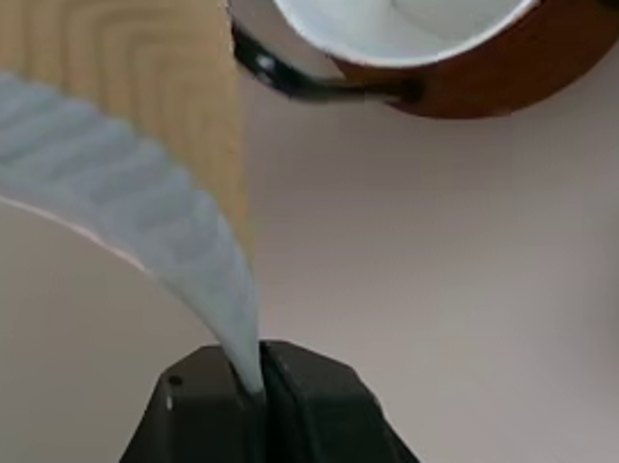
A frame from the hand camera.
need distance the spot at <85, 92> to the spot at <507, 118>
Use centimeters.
24.0
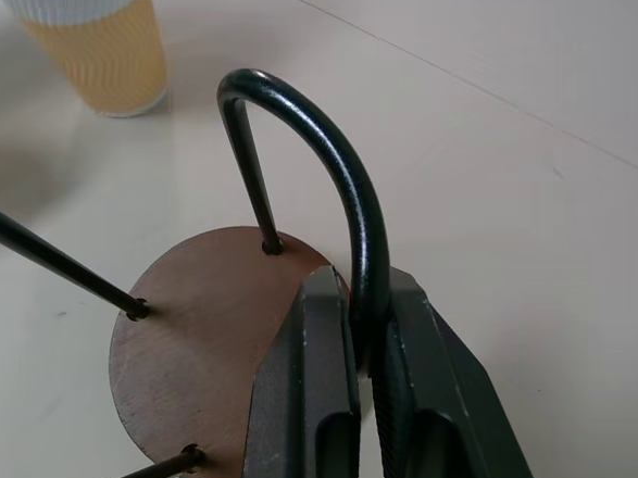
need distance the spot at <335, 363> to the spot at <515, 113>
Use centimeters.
25.1
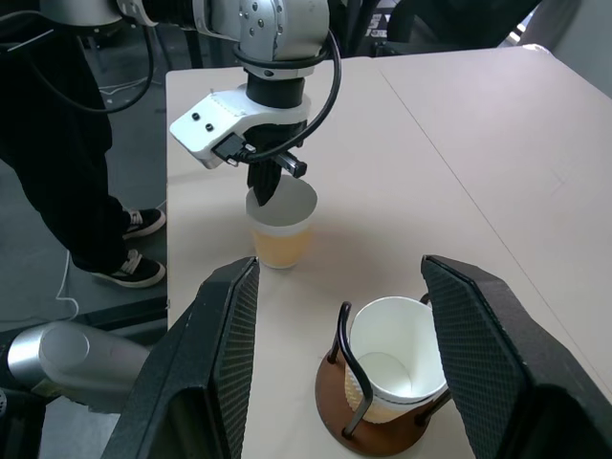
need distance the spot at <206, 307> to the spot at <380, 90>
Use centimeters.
64.8
